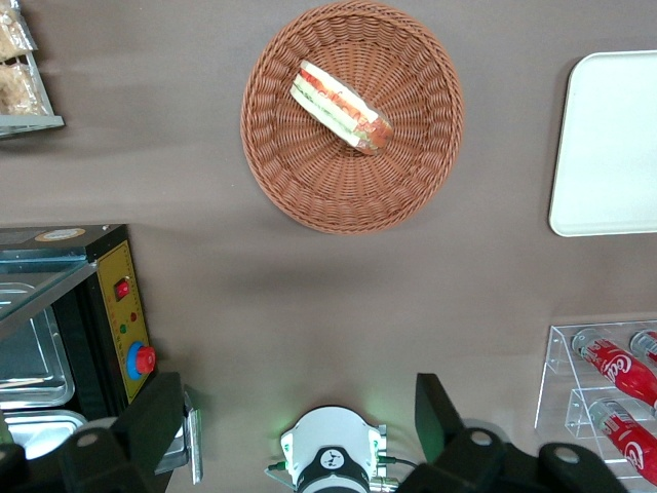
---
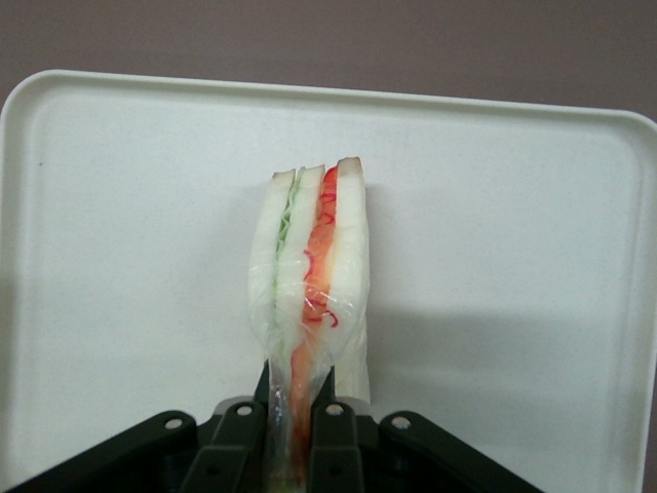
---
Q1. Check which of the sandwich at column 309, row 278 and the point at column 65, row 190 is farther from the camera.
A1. point at column 65, row 190

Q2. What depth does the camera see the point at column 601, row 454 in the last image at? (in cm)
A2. 23.2

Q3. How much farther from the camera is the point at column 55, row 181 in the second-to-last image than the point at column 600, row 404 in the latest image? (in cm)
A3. 36.0

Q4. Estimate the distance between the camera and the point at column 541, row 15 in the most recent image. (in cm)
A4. 22.7

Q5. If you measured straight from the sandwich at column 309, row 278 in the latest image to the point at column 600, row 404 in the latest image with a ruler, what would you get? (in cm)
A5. 20.4

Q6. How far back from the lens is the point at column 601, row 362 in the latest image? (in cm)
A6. 23.1

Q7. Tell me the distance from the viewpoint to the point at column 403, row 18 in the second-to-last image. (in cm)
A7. 48.2

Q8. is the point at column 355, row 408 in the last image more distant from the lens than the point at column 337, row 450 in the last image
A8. yes

